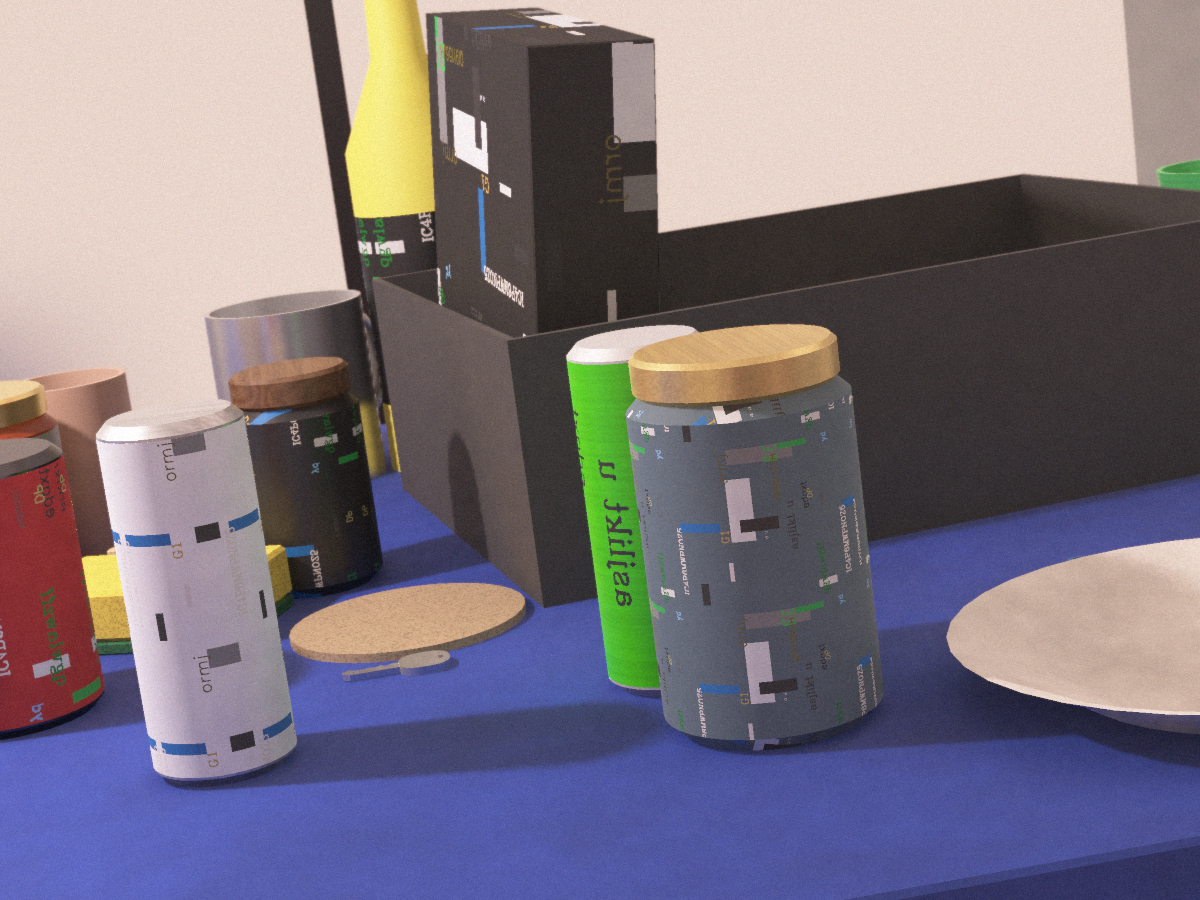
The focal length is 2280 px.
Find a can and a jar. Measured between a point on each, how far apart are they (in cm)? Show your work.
Can: pixel (197, 591), depth ≈ 80.6 cm
Jar: pixel (754, 536), depth ≈ 76.6 cm
Difference in the image plane ≈ 19.5 cm
Depth difference = 80.6 − 76.6 = 4.0 cm
Straight-line distance = √(difference in the image plane² + depth difference²) = √(19.5² + 4.0²) = 19.9 cm
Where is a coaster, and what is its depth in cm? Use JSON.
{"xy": [407, 622], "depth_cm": 99.3}
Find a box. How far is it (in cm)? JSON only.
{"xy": [543, 169], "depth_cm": 103.5}
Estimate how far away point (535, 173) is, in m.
1.034
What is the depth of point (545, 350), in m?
0.984
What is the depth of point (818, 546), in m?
0.772
